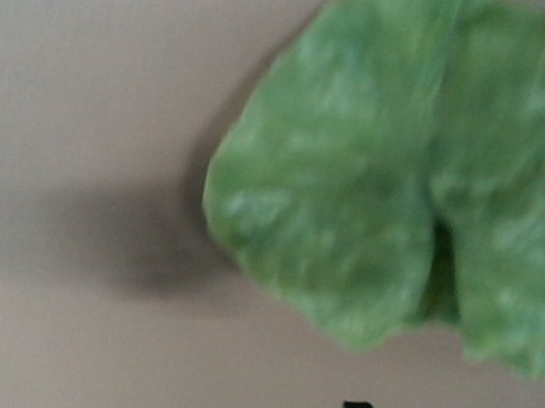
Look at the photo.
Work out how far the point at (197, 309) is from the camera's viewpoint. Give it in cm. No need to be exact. about 20 centimeters
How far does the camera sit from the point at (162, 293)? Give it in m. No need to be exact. about 0.19 meters
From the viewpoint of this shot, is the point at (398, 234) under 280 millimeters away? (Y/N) Y
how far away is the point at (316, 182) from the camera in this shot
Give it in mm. about 166 millimeters
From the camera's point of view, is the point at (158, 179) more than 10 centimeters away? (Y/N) Y
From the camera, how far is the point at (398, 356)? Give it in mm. about 212 millimeters
